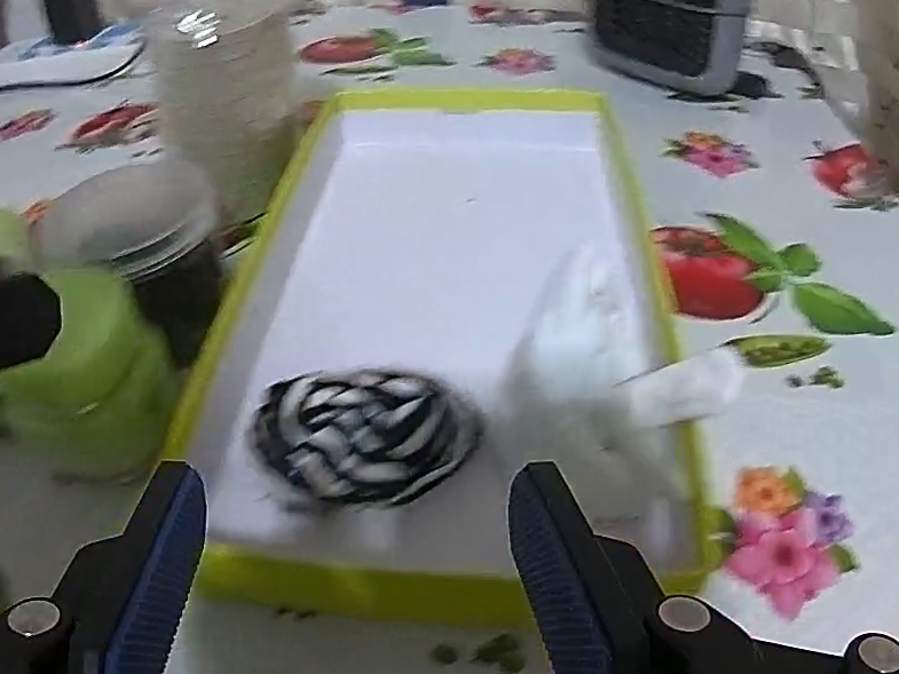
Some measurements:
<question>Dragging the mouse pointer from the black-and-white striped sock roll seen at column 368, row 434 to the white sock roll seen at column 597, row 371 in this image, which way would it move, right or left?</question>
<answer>Right.</answer>
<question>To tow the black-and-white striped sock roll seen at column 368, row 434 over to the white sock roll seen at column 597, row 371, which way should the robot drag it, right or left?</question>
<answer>Right.</answer>
